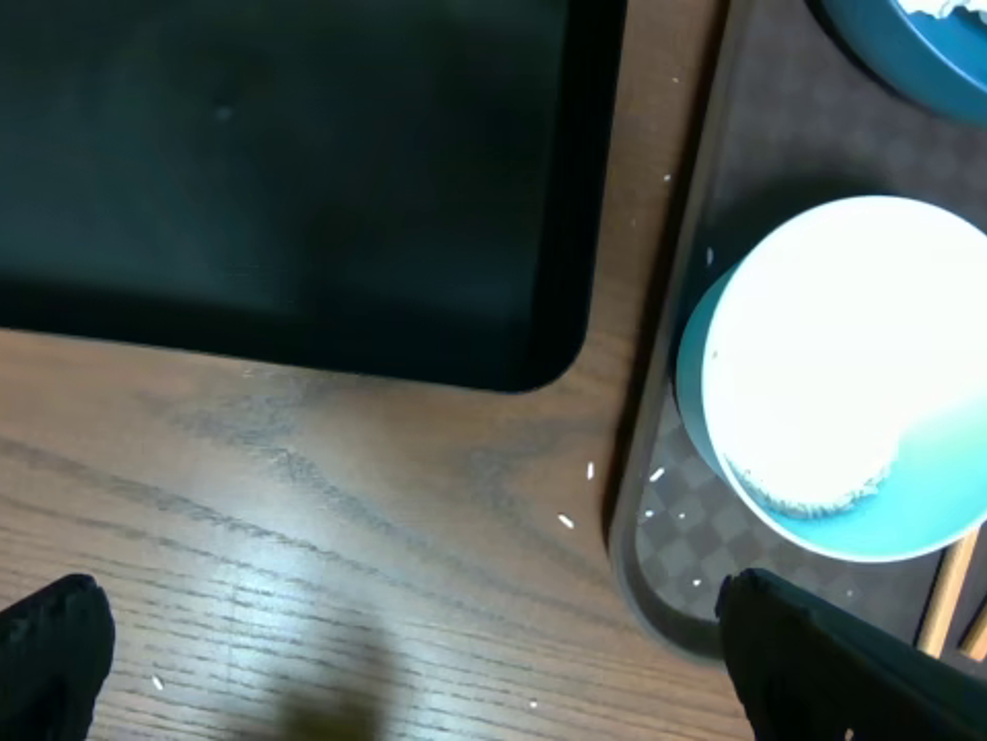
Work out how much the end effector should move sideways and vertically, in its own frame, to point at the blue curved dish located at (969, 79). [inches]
right 7.2; up 2.5

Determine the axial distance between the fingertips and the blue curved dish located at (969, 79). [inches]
6.4

